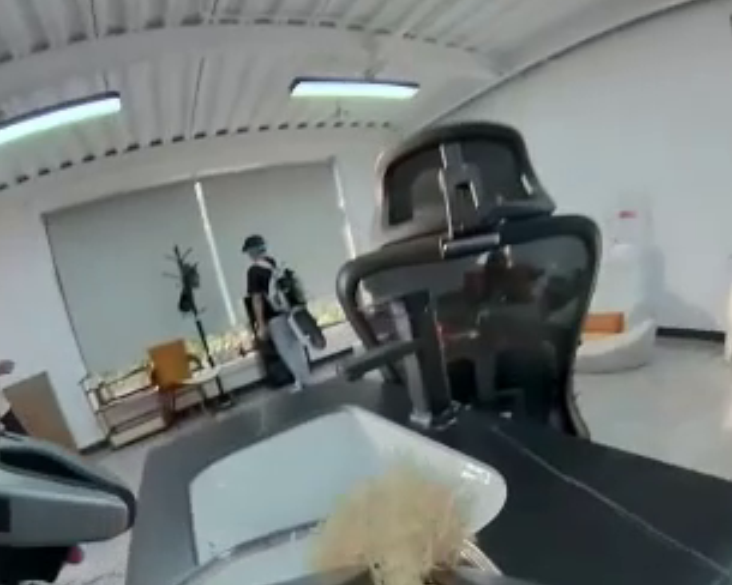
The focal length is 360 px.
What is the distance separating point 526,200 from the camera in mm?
631

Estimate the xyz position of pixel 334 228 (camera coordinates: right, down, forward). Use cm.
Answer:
(-39.6, -80.7, 473.2)

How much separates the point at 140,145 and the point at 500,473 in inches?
180.78

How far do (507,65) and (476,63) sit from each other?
35.9 centimetres

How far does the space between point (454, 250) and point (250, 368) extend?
12.630ft

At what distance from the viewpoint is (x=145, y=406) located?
11.275ft

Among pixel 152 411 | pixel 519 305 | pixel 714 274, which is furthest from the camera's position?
pixel 152 411

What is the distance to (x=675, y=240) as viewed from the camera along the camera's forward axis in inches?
94.94

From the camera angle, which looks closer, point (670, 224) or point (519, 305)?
point (519, 305)

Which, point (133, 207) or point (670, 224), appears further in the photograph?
point (133, 207)

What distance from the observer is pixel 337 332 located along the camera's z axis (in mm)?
4449

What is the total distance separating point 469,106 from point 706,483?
4525 mm

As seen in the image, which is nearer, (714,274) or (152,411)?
(714,274)

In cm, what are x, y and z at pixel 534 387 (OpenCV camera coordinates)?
(36.9, 19.8, 72.1)

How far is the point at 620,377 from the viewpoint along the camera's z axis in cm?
202.6

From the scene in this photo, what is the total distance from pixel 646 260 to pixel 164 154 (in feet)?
15.835

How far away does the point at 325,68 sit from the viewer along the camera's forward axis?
328.8 cm

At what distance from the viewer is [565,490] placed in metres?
0.253

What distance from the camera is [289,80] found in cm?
337.6

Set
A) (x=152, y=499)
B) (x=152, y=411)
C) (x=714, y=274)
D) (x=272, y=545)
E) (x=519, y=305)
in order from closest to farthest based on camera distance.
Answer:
(x=272, y=545) → (x=152, y=499) → (x=519, y=305) → (x=714, y=274) → (x=152, y=411)

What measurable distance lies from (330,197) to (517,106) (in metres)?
2.414

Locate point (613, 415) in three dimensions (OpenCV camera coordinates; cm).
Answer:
(133.9, 61.5, 159.9)

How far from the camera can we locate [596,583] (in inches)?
5.97
